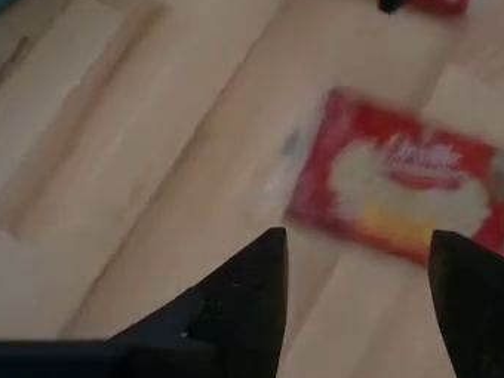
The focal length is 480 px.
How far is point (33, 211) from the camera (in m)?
0.33
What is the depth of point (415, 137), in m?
0.38
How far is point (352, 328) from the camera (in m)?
0.34
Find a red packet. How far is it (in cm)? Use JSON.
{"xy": [400, 178], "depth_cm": 37.0}
